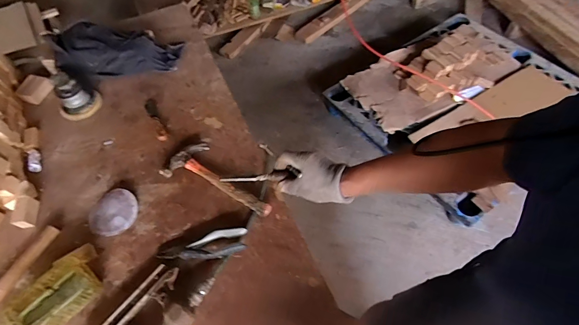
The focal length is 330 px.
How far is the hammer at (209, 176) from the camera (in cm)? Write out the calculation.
Edges: (159, 170), (268, 215)
Physical size parallel to the image plane ≈ 29.5 cm
Size in pixels = √((268 − 159)² + (215 − 170)²) = 118 px
Distance from the camera = focal length × physical size ÷ size in pixels = 330 × 29.5 ÷ 118 = 82.5 cm
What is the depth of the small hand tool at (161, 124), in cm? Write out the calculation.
Edges: (148, 99), (165, 141)
Physical size parallel to the image plane ≈ 13.0 cm
Size in pixels = √((165 − 148)² + (141 − 99)²) = 45 px
Distance from the camera = focal length × physical size ÷ size in pixels = 330 × 13.0 ÷ 45 = 95.3 cm
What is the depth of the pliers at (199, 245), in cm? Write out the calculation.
Edges: (156, 256), (248, 230)
Physical size parallel to the image plane ≈ 20.9 cm
Size in pixels = √((248 − 156)² + (256 − 230)²) = 96 px
Distance from the camera = focal length × physical size ÷ size in pixels = 330 × 20.9 ÷ 96 = 71.8 cm
